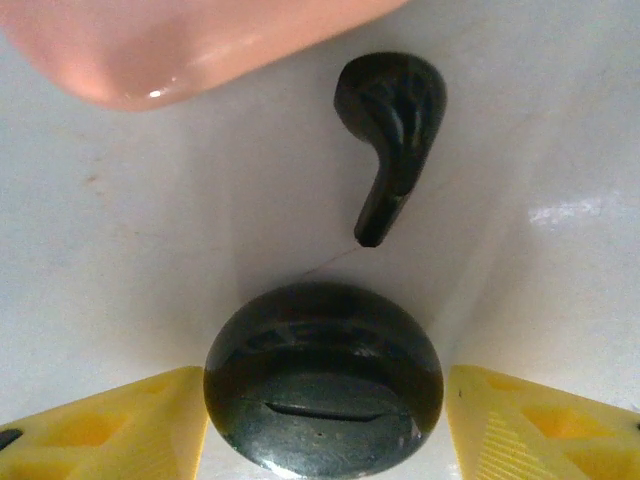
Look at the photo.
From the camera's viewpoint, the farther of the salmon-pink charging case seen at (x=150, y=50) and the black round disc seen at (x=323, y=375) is the black round disc.
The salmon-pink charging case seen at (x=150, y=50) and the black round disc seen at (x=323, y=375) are 5.5 cm apart.
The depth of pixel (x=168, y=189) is 7.4 cm.
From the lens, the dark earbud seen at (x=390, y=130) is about 5.5 cm away.
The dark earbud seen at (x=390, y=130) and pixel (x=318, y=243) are 2.9 cm apart.
